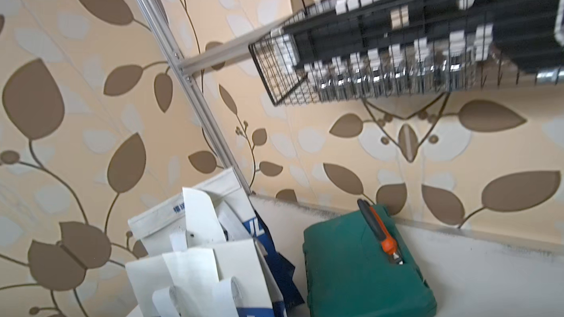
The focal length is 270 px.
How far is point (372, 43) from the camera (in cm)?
28.9
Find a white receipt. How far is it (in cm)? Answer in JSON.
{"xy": [203, 225], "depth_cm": 44.2}
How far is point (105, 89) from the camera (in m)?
0.653
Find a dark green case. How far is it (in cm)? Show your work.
Location: (370, 295)
Opposite edges: (308, 292), (413, 259)
Size in the image = √((413 - 308)² + (292 - 259)²) = 110 px
Real size ≈ 18.9 cm
Depth = focal length · real size / size in the image = 270 · 18.9 / 110 = 46.4 cm
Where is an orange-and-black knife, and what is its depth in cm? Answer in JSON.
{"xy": [383, 237], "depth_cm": 48.1}
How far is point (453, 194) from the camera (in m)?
0.512
